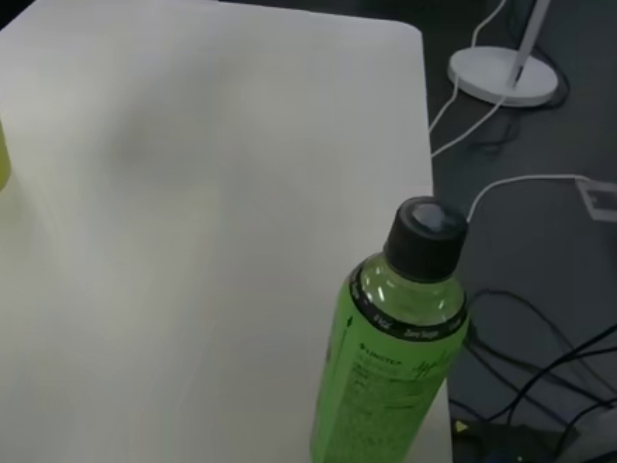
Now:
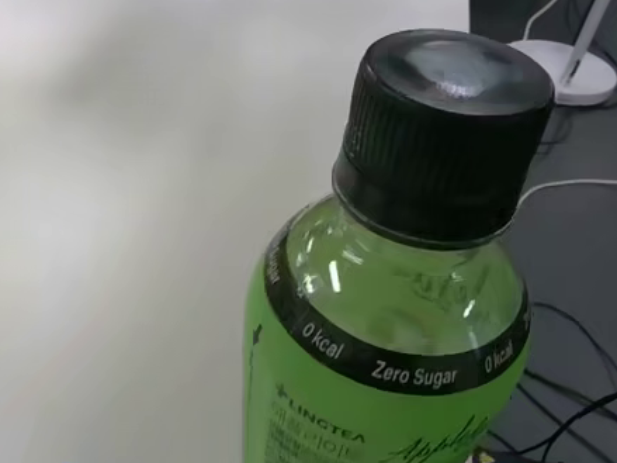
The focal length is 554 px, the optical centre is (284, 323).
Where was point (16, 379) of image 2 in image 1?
[138, 369]
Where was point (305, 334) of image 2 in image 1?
[374, 319]
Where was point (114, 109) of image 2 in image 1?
[158, 163]
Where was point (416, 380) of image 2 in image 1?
[422, 336]
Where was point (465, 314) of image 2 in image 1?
[440, 307]
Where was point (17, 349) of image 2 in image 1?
[134, 349]
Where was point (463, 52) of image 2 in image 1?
[433, 209]
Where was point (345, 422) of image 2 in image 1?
[392, 356]
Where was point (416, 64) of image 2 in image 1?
[416, 217]
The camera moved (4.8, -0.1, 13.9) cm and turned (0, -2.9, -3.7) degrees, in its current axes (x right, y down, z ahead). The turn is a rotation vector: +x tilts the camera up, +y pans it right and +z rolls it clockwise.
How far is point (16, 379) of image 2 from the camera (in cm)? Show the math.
Same point in image 1: (138, 369)
Lens distortion: small
With the camera's turn undone = (138, 369) rotated by (0, 2.9, 3.7) degrees = (165, 360)
Disparity in x = 165 - 16 = 149 px
Pixels from centre = 165 - 284 = -119 px
Depth = (focal length * move right - pixels from centre * move ahead) / disparity = (554 * 4.8 - (-119) * 13.9) / 149 = (2659.2 - (-1654.1)) / 149 = 4313.3 / 149 = 28.9 cm
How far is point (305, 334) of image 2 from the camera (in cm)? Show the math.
Same point in image 1: (374, 319)
Lens distortion: small
With the camera's turn undone = (374, 319) rotated by (0, 2.9, 3.7) degrees = (403, 326)
Disparity in x = 403 - 305 = 98 px
Pixels from centre = 403 - 284 = 119 px
Depth = (focal length * move right - pixels from centre * move ahead) / disparity = (554 * 4.8 - 119 * 13.9) / 98 = (2659.2 - 1654.1) / 98 = 1005.1 / 98 = 10.3 cm
